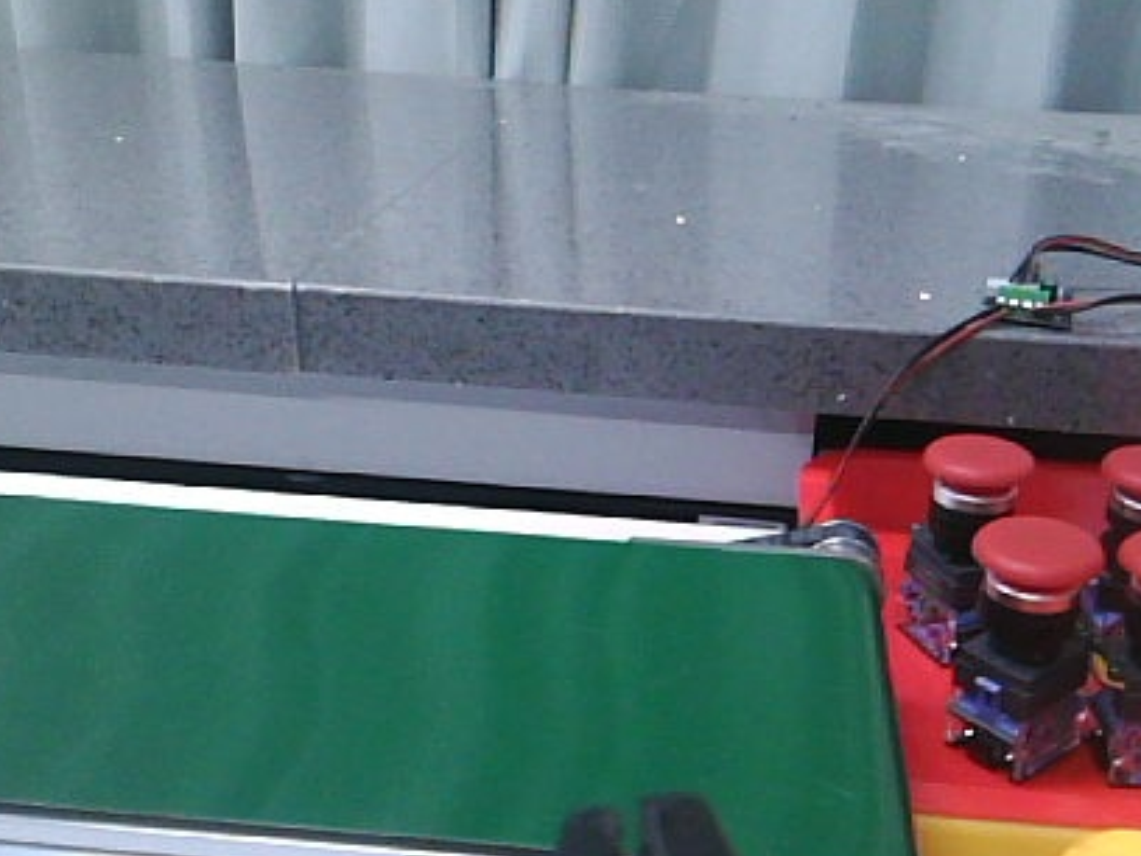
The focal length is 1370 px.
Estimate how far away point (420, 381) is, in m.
0.579
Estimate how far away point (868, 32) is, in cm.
110.9
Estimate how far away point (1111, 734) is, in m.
0.426
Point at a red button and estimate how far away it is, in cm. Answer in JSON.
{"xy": [1044, 555], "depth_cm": 40.8}
